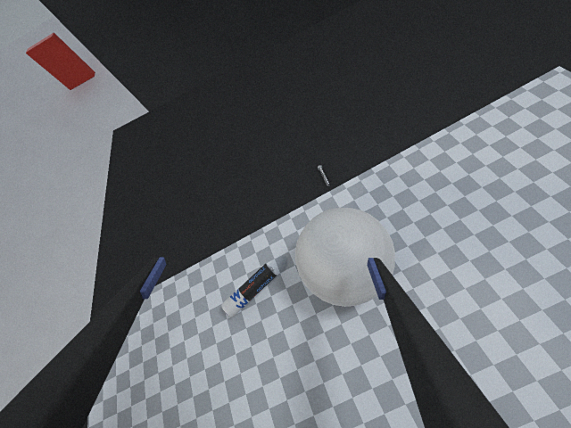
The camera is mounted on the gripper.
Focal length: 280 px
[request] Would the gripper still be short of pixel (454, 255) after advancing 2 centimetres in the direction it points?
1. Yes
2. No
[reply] 1. Yes
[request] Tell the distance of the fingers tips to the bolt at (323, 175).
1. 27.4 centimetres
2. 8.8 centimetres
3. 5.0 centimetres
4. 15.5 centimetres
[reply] 4. 15.5 centimetres
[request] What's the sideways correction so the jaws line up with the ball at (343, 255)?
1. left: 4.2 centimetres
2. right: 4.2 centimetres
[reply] 2. right: 4.2 centimetres
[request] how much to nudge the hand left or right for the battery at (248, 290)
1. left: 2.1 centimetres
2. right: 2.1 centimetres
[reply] 1. left: 2.1 centimetres
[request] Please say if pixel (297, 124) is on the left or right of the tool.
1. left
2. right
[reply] 2. right
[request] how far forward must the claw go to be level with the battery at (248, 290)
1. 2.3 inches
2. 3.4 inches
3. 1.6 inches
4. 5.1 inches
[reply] 1. 2.3 inches
